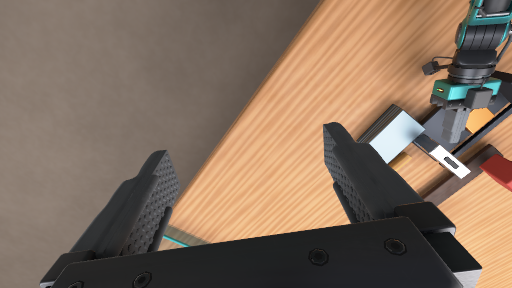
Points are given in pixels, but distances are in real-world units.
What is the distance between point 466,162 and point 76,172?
75.58 inches

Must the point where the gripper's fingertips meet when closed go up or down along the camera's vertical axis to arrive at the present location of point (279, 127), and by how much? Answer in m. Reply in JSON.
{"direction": "up", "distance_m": 0.051}

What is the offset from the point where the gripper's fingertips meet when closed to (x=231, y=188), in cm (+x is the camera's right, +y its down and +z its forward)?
(-6.8, 12.5, 57.1)

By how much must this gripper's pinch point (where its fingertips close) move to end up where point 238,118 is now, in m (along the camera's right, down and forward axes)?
(-0.040, -0.074, 0.480)

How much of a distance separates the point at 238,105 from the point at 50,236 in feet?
5.625

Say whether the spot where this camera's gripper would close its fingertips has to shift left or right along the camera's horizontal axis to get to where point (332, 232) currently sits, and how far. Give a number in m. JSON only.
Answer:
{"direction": "right", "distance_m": 0.025}

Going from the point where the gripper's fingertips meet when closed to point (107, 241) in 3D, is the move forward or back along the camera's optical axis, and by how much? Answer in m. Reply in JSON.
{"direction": "back", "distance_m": 0.066}

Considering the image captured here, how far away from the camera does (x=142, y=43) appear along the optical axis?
47.00 inches

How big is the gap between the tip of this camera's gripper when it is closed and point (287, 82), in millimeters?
464

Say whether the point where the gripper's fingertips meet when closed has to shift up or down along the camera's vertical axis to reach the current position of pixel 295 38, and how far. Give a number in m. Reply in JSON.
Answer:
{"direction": "up", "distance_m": 0.248}

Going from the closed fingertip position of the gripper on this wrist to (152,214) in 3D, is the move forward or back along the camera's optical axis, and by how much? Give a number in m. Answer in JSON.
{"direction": "back", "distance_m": 0.035}

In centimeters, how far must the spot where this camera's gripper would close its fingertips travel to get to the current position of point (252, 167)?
54.2

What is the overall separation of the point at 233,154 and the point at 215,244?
0.607m

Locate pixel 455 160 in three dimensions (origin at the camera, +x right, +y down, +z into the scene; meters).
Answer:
(0.468, 0.039, 0.570)

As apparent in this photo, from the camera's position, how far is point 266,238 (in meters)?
0.064

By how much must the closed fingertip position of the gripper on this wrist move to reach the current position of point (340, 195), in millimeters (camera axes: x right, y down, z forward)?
(47, 18, -32)

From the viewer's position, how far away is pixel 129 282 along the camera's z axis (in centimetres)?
6.0

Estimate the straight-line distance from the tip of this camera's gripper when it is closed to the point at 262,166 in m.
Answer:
0.541

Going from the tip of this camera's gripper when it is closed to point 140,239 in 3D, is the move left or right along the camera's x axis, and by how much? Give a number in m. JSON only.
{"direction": "left", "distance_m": 0.045}

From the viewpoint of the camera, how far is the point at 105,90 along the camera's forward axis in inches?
50.98
